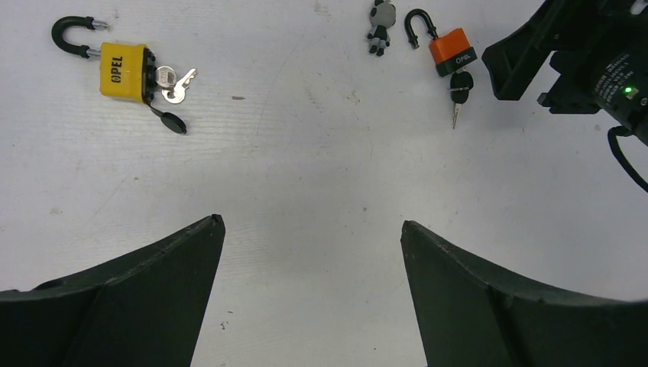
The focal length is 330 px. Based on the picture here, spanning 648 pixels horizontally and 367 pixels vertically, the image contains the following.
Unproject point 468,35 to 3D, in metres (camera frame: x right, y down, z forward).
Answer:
(0.183, -0.189, 0.408)

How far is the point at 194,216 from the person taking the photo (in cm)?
33.1

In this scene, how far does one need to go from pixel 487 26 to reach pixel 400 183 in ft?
0.754

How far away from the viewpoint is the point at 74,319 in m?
0.062

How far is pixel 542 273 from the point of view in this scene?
1.607ft

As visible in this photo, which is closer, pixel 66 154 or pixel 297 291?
pixel 66 154

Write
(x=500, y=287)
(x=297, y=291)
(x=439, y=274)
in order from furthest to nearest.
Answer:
(x=297, y=291), (x=439, y=274), (x=500, y=287)

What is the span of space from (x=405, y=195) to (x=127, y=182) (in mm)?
301

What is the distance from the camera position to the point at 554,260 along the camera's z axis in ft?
1.626

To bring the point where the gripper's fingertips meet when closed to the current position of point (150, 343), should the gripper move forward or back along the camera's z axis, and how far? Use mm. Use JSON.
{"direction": "back", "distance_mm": 60}

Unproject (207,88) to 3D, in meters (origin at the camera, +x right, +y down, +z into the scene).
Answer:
(-0.112, -0.097, 0.323)

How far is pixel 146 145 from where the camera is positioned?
311 millimetres

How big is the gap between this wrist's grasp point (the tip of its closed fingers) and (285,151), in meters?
0.213

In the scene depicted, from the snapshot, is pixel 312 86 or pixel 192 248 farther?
pixel 312 86

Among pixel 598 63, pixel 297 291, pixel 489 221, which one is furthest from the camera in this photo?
pixel 489 221

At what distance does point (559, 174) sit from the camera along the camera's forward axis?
18.94 inches

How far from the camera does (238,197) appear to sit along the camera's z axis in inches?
13.50

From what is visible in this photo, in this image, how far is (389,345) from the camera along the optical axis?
41.9 centimetres

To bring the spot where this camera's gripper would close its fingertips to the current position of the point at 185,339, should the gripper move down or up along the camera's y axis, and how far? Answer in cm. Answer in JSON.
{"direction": "down", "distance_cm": 3.5}

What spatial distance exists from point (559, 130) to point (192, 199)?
0.502 metres

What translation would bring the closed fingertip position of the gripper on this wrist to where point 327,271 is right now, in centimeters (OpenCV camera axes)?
(1.1, 8.0, 23.3)

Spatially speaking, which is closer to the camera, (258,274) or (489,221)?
(258,274)

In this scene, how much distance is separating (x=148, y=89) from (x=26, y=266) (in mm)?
192

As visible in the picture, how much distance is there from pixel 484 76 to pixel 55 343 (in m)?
0.476

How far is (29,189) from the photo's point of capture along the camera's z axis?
0.941 ft

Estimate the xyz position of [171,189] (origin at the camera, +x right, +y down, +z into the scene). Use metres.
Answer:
(-0.147, 0.002, 0.322)

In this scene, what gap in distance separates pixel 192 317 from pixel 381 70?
336 millimetres
